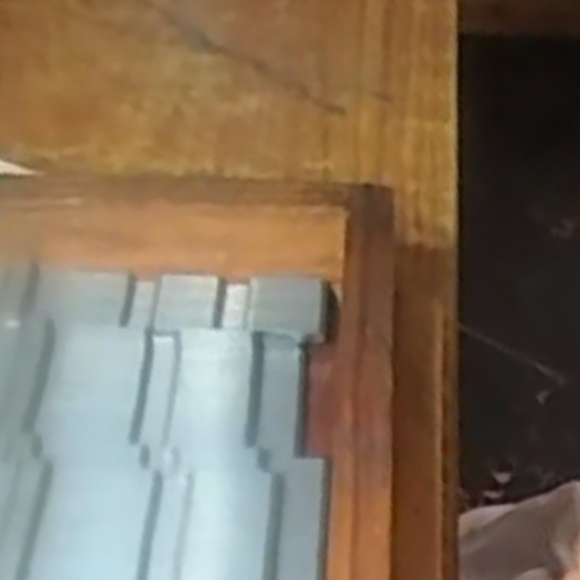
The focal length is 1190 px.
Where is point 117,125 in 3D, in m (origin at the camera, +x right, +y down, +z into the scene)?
(-0.059, -0.056, 0.427)

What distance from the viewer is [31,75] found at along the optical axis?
44.8cm

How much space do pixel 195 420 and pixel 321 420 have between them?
0.101 ft

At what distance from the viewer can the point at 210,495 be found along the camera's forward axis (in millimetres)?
258

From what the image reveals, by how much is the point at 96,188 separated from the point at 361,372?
87mm

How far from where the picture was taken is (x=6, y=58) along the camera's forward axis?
1.487ft

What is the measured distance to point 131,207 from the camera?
0.298 m

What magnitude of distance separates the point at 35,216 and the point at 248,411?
73mm

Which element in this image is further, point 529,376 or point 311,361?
point 529,376

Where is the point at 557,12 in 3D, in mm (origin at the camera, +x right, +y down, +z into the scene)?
(384, -393, 1755)

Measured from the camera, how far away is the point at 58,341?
29.2cm

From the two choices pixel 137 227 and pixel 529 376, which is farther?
pixel 529 376

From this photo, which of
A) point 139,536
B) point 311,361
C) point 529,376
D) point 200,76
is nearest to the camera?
point 139,536

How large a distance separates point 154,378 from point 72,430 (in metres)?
0.023

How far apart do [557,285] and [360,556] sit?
1.235m

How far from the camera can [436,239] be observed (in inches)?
15.07

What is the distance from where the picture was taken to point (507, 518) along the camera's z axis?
61.3 centimetres

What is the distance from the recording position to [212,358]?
0.940 ft

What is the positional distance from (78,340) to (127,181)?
0.133ft

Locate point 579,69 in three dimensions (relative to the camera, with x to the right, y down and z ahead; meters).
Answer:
(0.441, -0.333, 1.856)

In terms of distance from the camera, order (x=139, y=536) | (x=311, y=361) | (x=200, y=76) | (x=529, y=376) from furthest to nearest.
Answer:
(x=529, y=376)
(x=200, y=76)
(x=311, y=361)
(x=139, y=536)

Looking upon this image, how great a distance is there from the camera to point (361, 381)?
252 millimetres

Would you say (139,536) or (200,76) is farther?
(200,76)
